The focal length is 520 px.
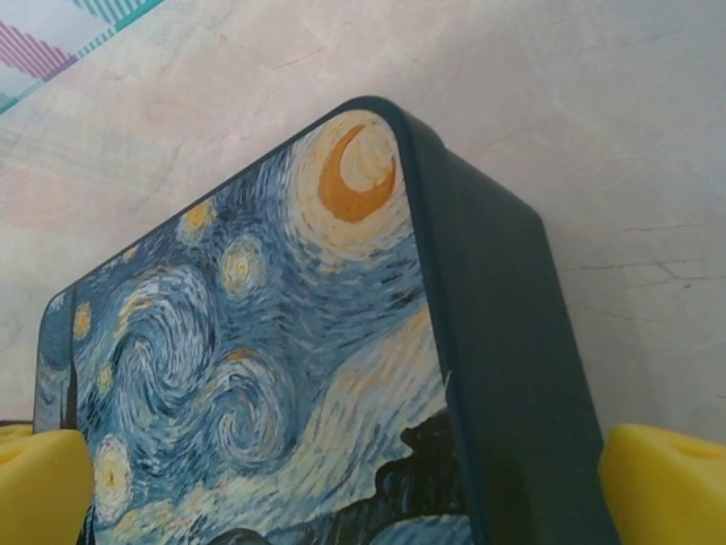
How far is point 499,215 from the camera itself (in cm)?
12.5

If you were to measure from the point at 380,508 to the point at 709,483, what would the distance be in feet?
0.156

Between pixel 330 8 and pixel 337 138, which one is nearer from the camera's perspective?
pixel 337 138

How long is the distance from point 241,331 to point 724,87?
0.134 m

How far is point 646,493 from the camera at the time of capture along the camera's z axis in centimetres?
8.4

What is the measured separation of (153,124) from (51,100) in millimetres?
221

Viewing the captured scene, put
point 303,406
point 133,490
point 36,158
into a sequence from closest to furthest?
point 303,406 → point 133,490 → point 36,158

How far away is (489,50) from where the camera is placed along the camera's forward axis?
177 mm

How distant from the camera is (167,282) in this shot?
0.460ft

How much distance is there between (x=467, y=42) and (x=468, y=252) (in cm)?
11.5

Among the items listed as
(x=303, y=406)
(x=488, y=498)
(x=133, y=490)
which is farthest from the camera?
(x=133, y=490)

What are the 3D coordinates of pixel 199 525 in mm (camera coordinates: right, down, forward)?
(-37, 57, 116)

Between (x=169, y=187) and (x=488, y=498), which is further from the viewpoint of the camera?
(x=169, y=187)

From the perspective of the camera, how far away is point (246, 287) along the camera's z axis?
0.388 feet

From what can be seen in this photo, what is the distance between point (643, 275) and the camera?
0.138 metres

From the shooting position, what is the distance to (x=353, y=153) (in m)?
0.104

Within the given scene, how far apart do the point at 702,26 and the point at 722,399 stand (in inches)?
3.74

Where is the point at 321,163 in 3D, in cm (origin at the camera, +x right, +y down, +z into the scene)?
(-0.9, -2.3, 10.9)

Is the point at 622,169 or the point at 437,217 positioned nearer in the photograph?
the point at 437,217

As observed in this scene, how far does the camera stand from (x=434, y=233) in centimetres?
9.2

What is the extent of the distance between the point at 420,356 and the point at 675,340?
0.080 metres

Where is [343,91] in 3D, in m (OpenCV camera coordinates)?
(-0.008, -0.077, 0.219)

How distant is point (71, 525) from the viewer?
0.285ft
